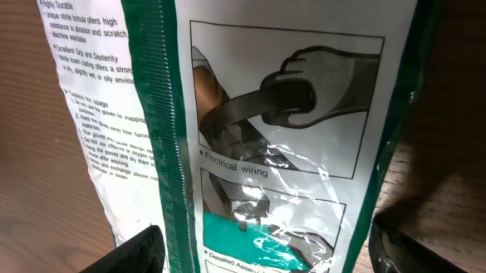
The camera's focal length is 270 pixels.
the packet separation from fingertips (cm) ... 5
